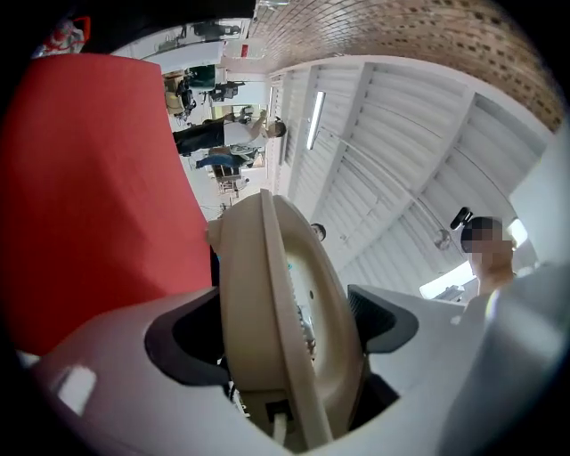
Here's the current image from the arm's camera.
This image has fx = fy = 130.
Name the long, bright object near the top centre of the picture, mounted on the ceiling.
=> a fluorescent light
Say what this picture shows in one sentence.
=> A gripper with black pads is around a beige plastic object beside a red surface, in a workshop-like room with people in the background.
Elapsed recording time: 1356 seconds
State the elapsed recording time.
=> The elapsed recording time is 1356 seconds.
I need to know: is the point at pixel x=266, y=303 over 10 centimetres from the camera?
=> nope
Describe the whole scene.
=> A sideways fisheye view shows a large indoor space with a pale, ribbed ceiling and a brick wall. A beige plastic object sits between the black pads of a gripper, next to a broad red surface. People and cluttered equipment are visible in the background.
